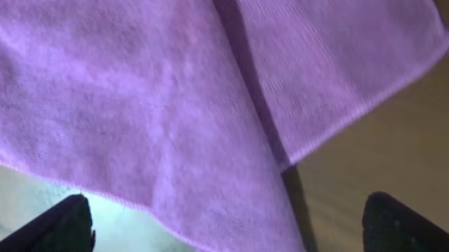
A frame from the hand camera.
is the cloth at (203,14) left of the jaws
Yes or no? yes
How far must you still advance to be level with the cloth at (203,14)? 141 mm
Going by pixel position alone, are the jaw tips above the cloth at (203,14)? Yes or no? no
